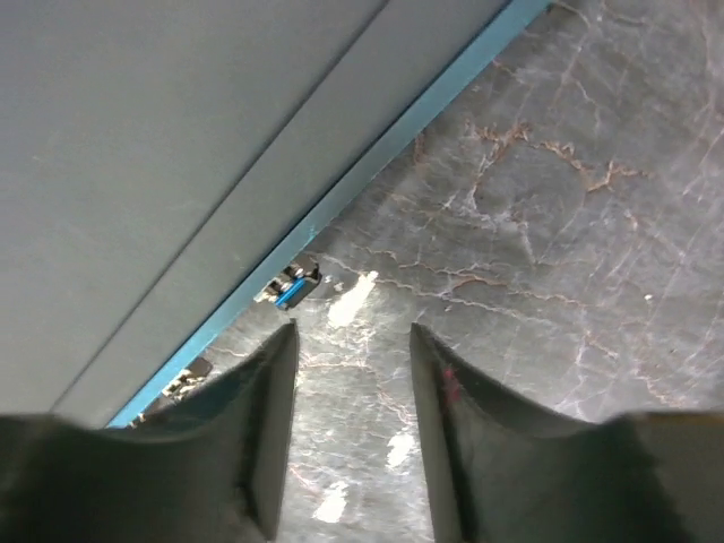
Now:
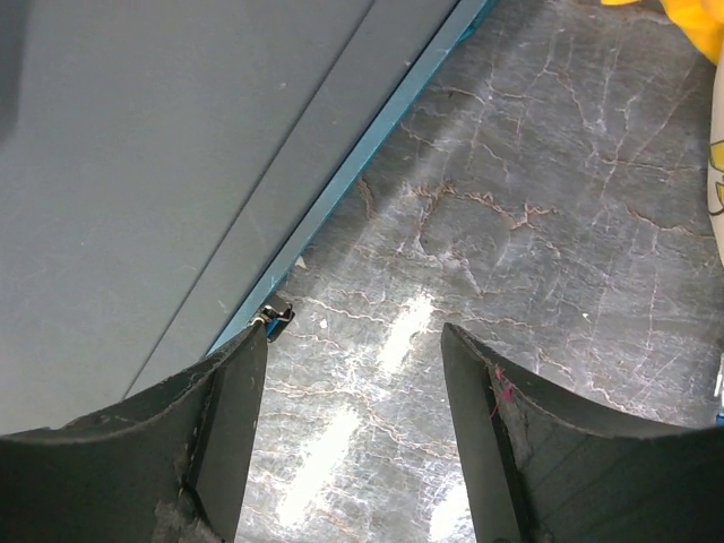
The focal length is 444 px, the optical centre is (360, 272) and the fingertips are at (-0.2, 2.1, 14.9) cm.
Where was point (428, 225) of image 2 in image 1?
[487, 177]
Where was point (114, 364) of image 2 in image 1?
[78, 324]
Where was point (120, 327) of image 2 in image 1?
[89, 277]
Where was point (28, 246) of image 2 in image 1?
out of view
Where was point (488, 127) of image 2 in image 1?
[587, 58]
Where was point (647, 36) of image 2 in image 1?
out of view
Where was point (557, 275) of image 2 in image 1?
[627, 249]
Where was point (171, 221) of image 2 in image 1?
[173, 136]
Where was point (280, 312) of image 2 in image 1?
[307, 272]
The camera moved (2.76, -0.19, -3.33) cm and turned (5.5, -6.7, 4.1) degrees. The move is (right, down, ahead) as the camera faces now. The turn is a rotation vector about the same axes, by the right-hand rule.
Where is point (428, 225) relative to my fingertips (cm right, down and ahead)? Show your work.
In image 1: (487, 177)
Lens distortion: small
Corrected for the turn = (487, 177) rotated by (-5.5, 6.7, -4.1) degrees = (537, 207)
Disparity in x = 537 − 428 = 109 px
Pixels from centre = 537 − 360 = 177 px
Depth = (focal length × move right − pixels from centre × move ahead) ÷ disparity = (444 × 2.76 − 177 × (-3.33)) ÷ 109 = (1225.44 − (-589.41)) ÷ 109 = 1814.85 ÷ 109 = 16.6 cm
Right of the camera = (x − centre x) × depth ÷ focal length = (428 − 360) × 16.6 ÷ 444 = 2.5 cm
Down from the camera = (y − centre y) × depth ÷ focal length = (225 − 272) × 16.6 ÷ 444 = -1.8 cm
Offset = (right, down, depth) − fingertips = (2.5, -1.8, 16.6) − (-0.2, 2.1, 14.9) = (2.7, -3.9, 1.7) cm
Between the fingers? no
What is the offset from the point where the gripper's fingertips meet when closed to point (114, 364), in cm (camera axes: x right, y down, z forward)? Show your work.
In image 1: (78, 324)
Lens distortion: small
Corrected for the turn = (78, 324) rotated by (-5.5, 6.7, -4.1) degrees = (148, 381)
Disparity in x = 148 − 114 = 34 px
Pixels from centre = 148 − 360 = -212 px
Depth = (focal length × move right − pixels from centre × move ahead) ÷ disparity = (444 × 2.76 − (-212) × (-3.33)) ÷ 34 = (1225.44 − 705.96) ÷ 34 = 519.48 ÷ 34 = 15.3 cm
Right of the camera = (x − centre x) × depth ÷ focal length = (114 − 360) × 15.3 ÷ 444 = -8.5 cm
Down from the camera = (y − centre y) × depth ÷ focal length = (364 − 272) × 15.3 ÷ 444 = 3.2 cm
Offset = (right, down, depth) − fingertips = (-8.5, 3.2, 15.3) − (-0.2, 2.1, 14.9) = (-8.3, 1.1, 0.4) cm
Between the fingers? no
